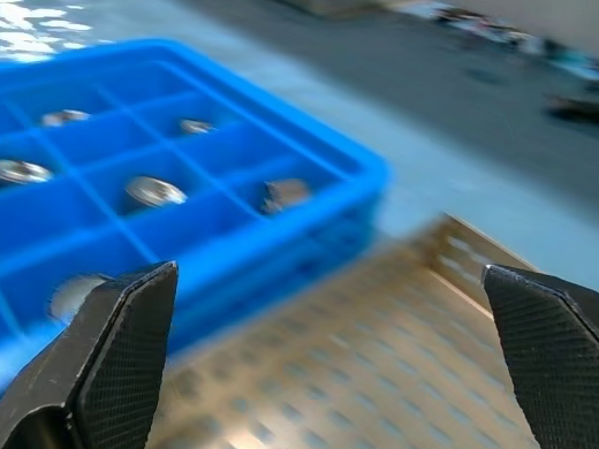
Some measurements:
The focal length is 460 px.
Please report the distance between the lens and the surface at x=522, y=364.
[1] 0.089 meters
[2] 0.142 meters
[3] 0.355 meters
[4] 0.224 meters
1
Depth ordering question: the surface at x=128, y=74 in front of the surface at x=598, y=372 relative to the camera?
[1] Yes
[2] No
2
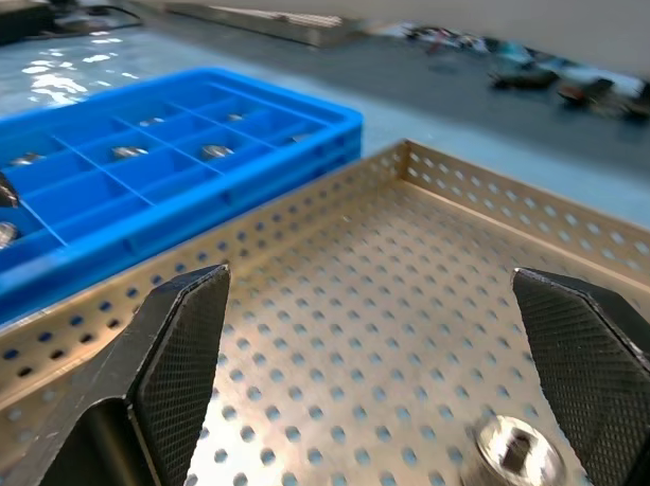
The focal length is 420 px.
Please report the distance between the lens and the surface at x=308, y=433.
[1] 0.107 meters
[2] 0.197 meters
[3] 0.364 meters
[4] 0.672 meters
2
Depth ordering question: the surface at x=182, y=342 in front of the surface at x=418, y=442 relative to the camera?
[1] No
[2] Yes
2
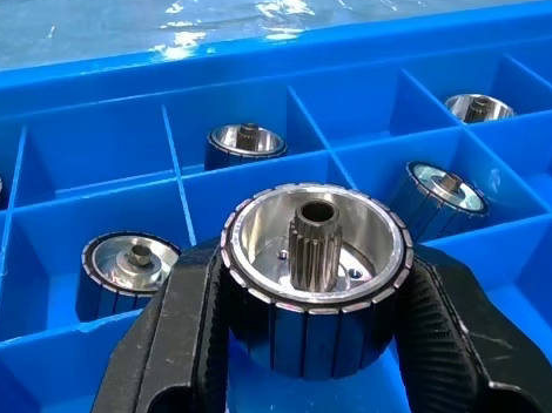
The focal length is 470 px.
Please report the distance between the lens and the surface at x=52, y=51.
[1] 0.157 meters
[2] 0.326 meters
2
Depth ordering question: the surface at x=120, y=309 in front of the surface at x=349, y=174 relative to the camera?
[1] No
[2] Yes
2
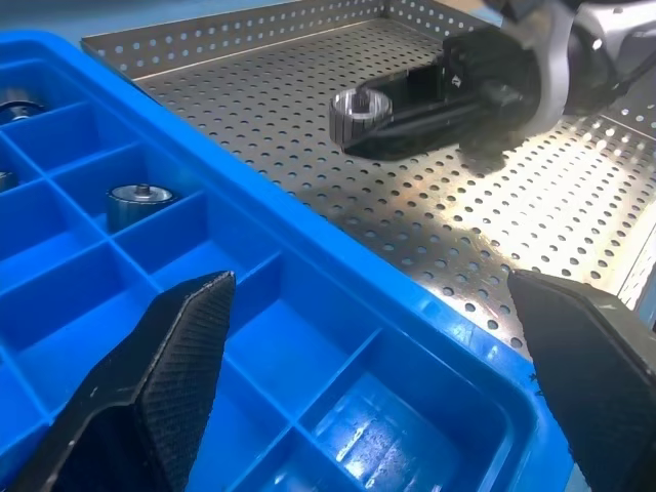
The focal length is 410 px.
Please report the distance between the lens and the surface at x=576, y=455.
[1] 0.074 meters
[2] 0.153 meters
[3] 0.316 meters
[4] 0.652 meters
1
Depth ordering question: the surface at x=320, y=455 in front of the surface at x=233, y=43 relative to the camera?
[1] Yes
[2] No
1
